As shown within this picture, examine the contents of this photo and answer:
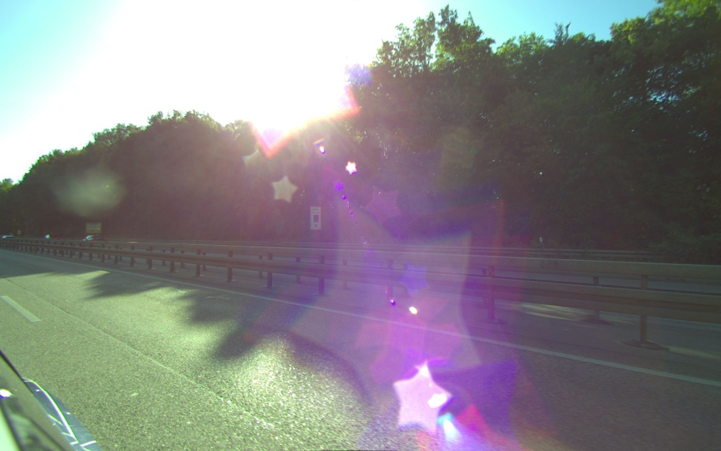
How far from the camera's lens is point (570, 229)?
2008 cm

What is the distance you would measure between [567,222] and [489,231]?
4.49m

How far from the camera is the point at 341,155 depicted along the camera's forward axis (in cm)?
2981

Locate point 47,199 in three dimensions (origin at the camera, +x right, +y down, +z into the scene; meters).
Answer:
(-62.85, -4.96, 76.58)

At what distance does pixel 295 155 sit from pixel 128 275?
69.2ft

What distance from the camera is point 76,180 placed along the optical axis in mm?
66885

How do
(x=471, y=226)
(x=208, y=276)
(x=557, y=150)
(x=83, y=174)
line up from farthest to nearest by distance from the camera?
(x=83, y=174)
(x=471, y=226)
(x=557, y=150)
(x=208, y=276)

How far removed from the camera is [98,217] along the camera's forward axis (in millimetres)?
78784

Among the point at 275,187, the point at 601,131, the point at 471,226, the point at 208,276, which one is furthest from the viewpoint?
the point at 275,187

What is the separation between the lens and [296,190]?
33326 mm

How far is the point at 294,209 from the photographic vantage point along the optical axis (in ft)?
113

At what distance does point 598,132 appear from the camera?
18054 mm

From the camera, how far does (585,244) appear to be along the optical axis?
19354 millimetres

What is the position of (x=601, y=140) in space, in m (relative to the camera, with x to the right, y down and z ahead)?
(12.42, -4.09, 18.85)

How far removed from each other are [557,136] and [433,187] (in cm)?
765

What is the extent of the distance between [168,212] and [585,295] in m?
55.7

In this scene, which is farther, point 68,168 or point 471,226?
point 68,168

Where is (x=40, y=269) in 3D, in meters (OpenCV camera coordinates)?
(-13.15, 1.85, 15.65)

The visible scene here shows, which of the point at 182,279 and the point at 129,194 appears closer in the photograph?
the point at 182,279

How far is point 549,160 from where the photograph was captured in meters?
19.4

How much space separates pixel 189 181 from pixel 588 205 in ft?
129

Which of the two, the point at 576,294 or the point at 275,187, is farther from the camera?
the point at 275,187

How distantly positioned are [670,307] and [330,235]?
2783 cm
